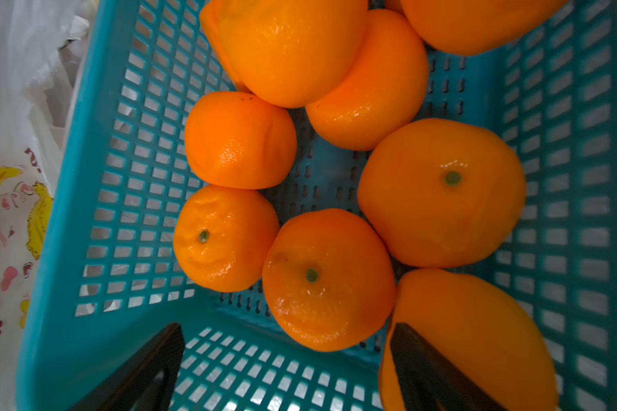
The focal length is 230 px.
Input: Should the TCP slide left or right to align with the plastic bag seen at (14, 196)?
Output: The answer is left.
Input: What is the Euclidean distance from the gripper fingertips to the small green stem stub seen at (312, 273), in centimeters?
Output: 2.9 centimeters in a straight line.
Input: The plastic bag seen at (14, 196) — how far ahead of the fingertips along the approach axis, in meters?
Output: About 0.214 meters, forward only.
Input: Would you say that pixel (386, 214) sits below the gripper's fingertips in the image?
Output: No.
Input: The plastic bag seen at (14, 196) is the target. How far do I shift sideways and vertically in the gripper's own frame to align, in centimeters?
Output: Go 36.5 centimeters to the left and 3.9 centimeters down.
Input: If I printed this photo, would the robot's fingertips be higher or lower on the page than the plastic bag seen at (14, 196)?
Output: The robot's fingertips are lower in the photo.
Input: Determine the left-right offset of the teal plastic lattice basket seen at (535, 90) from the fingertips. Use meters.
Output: 0.122 meters to the right, approximately.
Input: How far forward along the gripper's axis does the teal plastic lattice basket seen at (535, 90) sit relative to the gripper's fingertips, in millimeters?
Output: Looks like 64 millimeters.
